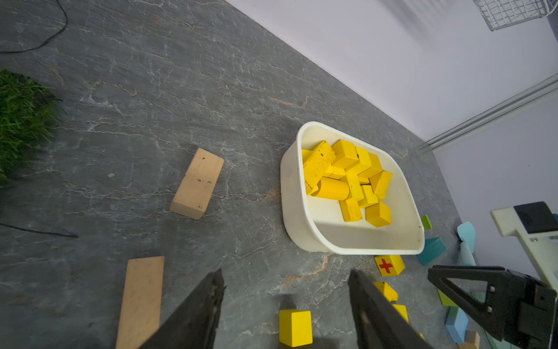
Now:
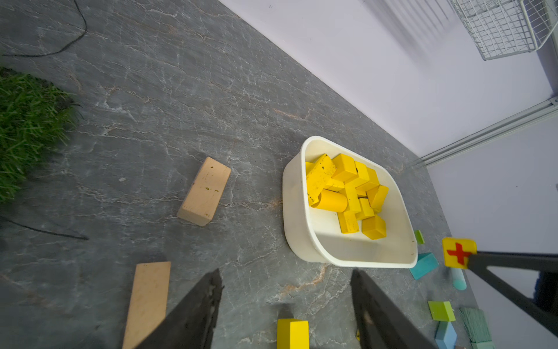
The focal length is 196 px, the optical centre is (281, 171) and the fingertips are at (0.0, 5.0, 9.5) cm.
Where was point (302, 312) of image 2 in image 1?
[304, 303]
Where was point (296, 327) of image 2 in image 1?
[298, 319]
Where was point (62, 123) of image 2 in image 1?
[44, 119]
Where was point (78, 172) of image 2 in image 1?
[65, 169]
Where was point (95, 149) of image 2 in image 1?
[81, 145]
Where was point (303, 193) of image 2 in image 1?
[300, 181]
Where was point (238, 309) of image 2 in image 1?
[237, 301]
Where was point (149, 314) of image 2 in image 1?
[143, 310]
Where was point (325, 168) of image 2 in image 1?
[323, 155]
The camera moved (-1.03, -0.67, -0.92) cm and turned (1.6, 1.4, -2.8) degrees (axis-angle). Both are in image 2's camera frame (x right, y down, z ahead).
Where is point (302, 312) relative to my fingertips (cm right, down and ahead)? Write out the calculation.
Same point in image 1: (304, 303)
Lens distortion: small
Without the rotation = (304, 303) rotated by (-1.6, -1.4, 2.8) degrees = (293, 312)
Disparity in x = 293 - 302 = -9 px, too small to triangulate
Depth by eye: about 23.7 cm
Right of the camera: about 2.5 cm
Down from the camera: about 16.0 cm
From the fingertips = (right, down, depth) - fingertips = (2.5, 16.0, 23.7) - (0.0, 5.0, 9.5) = (2.5, 11.0, 14.2) cm
Between the fingers? no
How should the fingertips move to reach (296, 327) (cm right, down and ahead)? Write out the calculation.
Same point in image 1: (298, 319)
Lens distortion: small
Without the rotation = (298, 319) rotated by (-1.6, -1.4, 2.8) degrees = (286, 328)
Disparity in x = 286 - 296 = -10 px
Pixels from centre = 286 - 281 = 5 px
Depth = (focal length * move right - pixels from centre * move ahead) / disparity = (196 * (-1.03) - 5 * (-0.92)) / (-10) = (-201.88 - (-4.6)) / (-10) = -197.28 / (-10) = 19.7 cm
Right of the camera: about 1.6 cm
Down from the camera: about 14.7 cm
From the fingertips = (right, down, depth) - fingertips = (1.6, 14.7, 19.7) - (0.0, 5.0, 9.5) = (1.6, 9.7, 10.2) cm
Between the fingers? no
